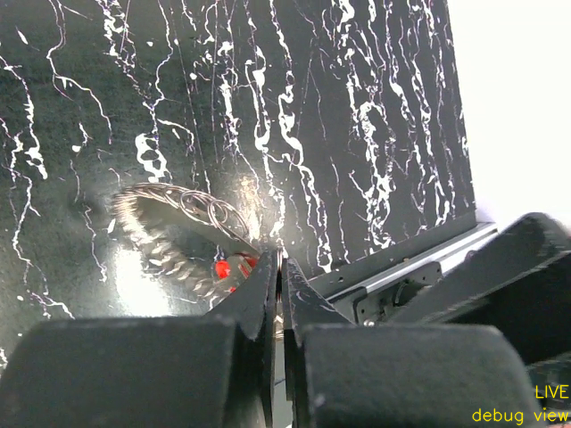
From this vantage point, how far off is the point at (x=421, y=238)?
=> Maybe 571mm.
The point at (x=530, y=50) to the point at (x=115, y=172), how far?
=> Roughly 652mm in a straight line.
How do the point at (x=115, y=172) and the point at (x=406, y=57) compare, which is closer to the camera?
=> It's the point at (x=115, y=172).
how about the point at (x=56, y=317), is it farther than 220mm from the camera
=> Yes.
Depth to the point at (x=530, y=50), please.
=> Close to 564mm.
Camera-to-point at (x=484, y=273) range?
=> It's 151mm away.
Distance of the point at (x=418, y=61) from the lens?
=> It's roughly 566mm from the lens.
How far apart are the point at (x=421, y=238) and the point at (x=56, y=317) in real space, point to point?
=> That's roughly 504mm.
